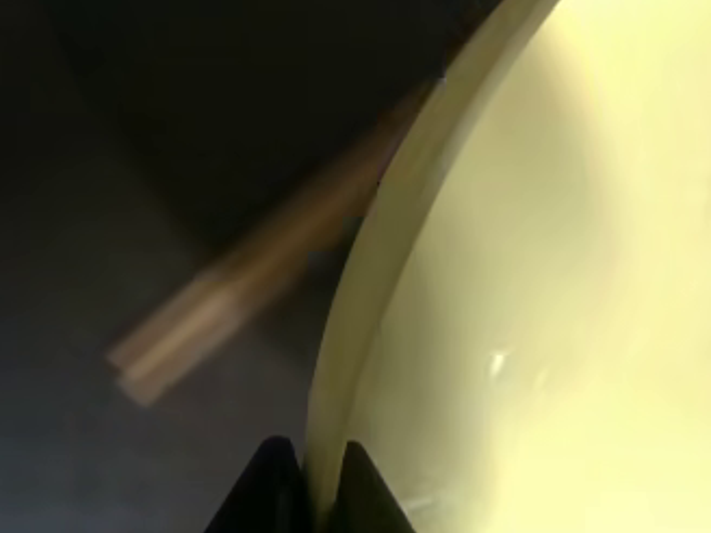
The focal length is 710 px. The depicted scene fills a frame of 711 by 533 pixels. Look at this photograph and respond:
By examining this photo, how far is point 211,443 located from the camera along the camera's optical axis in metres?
0.251

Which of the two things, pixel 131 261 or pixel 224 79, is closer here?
pixel 131 261

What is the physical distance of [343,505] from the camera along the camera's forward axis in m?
0.075

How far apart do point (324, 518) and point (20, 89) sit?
0.658ft

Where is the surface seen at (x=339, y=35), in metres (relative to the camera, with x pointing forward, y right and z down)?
(0.302, -0.007, -0.101)

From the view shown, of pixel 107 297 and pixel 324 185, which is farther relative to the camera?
pixel 324 185

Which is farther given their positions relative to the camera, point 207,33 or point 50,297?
point 207,33

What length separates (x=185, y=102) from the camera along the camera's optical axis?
0.850 feet

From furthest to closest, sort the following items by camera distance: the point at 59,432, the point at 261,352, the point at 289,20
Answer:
the point at 289,20 > the point at 261,352 > the point at 59,432

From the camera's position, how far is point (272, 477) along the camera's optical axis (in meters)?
0.081

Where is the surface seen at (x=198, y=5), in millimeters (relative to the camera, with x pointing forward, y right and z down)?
(266, -61, -102)

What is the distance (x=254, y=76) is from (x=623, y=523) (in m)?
0.204

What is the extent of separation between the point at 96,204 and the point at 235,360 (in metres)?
0.075

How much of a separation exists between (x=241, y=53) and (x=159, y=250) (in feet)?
0.286

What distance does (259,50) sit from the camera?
0.279 metres

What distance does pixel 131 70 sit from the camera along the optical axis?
248 millimetres

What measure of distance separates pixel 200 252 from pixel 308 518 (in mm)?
185

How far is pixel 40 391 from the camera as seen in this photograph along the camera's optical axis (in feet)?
0.721

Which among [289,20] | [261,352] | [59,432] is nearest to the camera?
[59,432]

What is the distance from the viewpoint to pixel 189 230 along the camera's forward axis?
0.835 ft

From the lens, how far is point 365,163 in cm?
30.2

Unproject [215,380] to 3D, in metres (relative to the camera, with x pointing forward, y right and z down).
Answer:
(0.255, -0.051, 0.041)

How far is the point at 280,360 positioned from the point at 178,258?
0.055 metres
